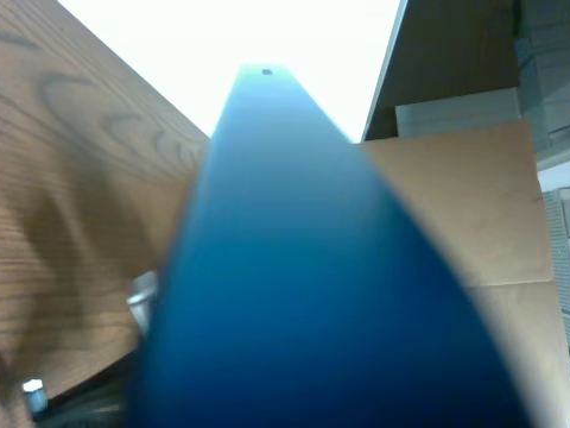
Q1. Which has the lower depth value, the surface at (128, 30) or the surface at (147, 180)?
A1. That would be the surface at (128, 30).

Q2. Camera distance of the surface at (561, 25) (centimetres)? Round it.
A2. 290 centimetres from the camera.

Q3. What's the length of the vector from the surface at (128, 30) to the surface at (143, 139) (centimetres)? Round it.
A3. Looks like 15 centimetres.

Q4. How far does the surface at (561, 25) sit from the surface at (147, 180) (centimetres)? Round it.
A4. Close to 345 centimetres.

Q5. Tell me which of the surface at (143, 139) and the surface at (508, 148) is more distant from the lens.
A5. The farther one is the surface at (508, 148).

Q6. Let me know the depth of the surface at (0, 221). (Unit: centimetres) Round it.
A6. About 28 centimetres from the camera.

